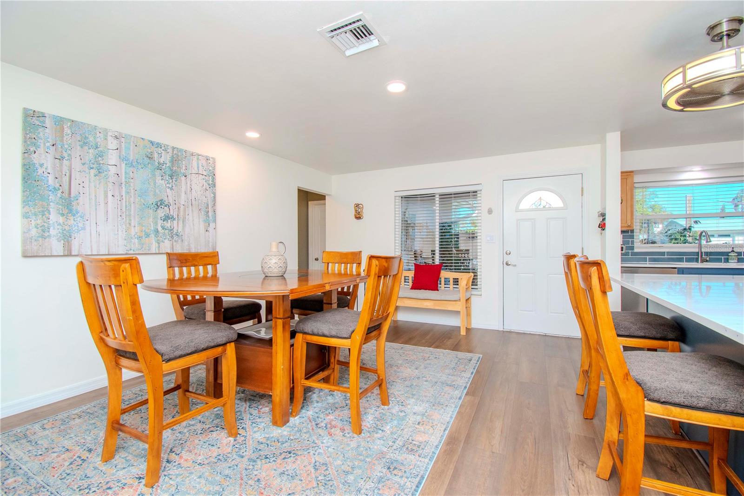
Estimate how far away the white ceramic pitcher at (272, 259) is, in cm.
232.8
